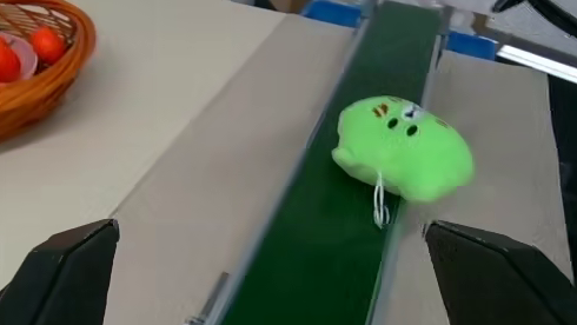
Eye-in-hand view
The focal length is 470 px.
### Considering only width, is the toy narrow enough to pass between fingers opened to 3 centimeters? True or false?
False.

### In which horizontal direction must the toy be translated to be centred in the frame?
Left.

